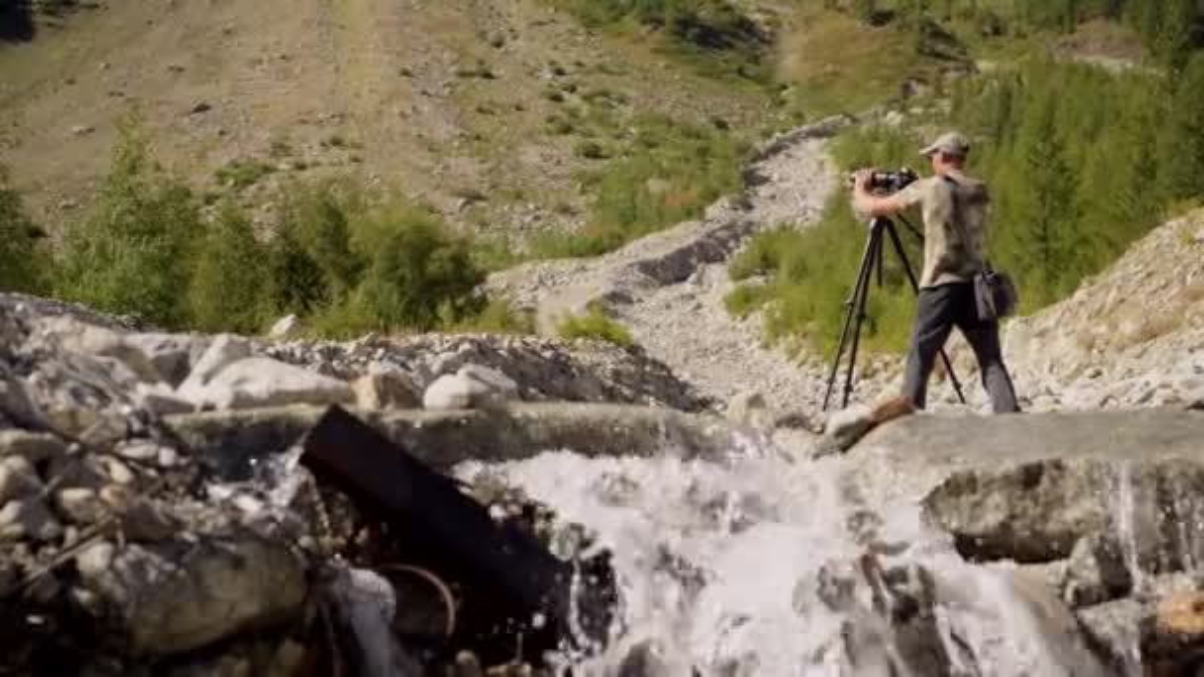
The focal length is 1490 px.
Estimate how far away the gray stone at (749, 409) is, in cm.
764.1
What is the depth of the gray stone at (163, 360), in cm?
651.2
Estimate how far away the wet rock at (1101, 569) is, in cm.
591.4
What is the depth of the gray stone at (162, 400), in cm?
589.1
